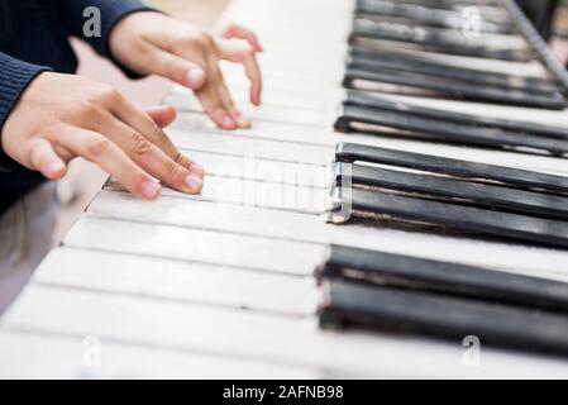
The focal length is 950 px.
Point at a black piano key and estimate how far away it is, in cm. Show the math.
Location: (457, 87)
Edge pixels: (345, 72), (566, 105)
Apparent size = sqrt((566 - 345)^2 + (105 - 72)^2) = 223 px
Actual size: about 6.7 cm
Depth = focal length * actual size / apparent size = 950 * 6.7 / 223 = 28.5 cm
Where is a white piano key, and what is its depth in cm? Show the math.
Location: (179, 281)
Edge pixels: (42, 263), (318, 299)
Apparent size = sqrt((318 - 42)^2 + (299 - 263)^2) = 278 px
Actual size: about 5.2 cm
Depth = focal length * actual size / apparent size = 950 * 5.2 / 278 = 17.8 cm
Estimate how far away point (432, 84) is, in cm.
28.9
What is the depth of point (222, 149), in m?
0.23
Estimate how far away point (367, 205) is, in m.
0.20
